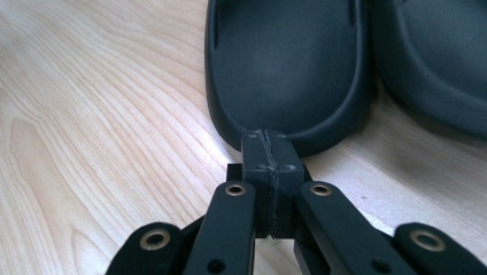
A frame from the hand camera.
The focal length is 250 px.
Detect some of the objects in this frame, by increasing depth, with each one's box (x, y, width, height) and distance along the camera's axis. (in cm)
black rubber slipper: [371, 0, 116, 139], 9.6 cm
black rubber slipper: [206, 0, 166, 157], 12.9 cm

